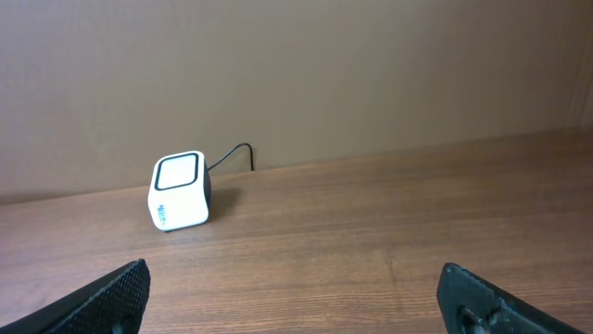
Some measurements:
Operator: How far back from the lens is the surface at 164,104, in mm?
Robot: Looks like 601 mm.
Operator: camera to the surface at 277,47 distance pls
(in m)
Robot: Depth: 0.546 m.
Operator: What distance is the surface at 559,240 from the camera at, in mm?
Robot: The depth is 337 mm.
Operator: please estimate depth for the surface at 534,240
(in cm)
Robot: Close to 34.3 cm.
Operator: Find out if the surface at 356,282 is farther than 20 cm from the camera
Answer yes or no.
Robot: Yes
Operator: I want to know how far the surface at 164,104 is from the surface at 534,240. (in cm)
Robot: The distance is about 63.1 cm.
